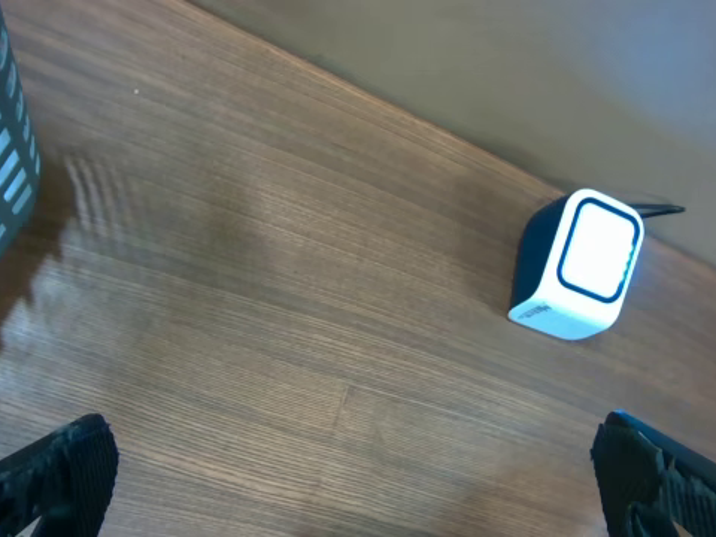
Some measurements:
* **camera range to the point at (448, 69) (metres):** 0.443
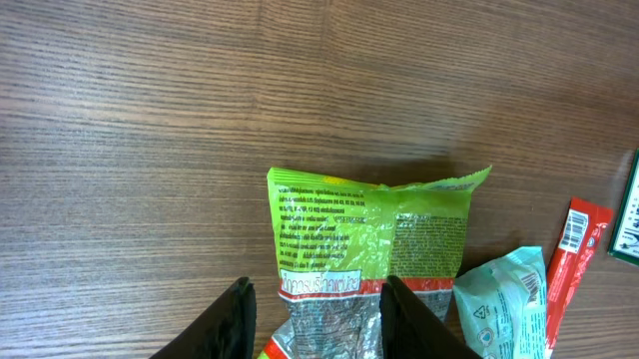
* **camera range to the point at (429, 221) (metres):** 0.199
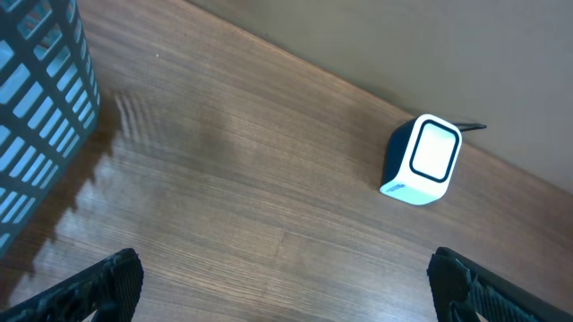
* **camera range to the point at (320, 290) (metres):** 0.396
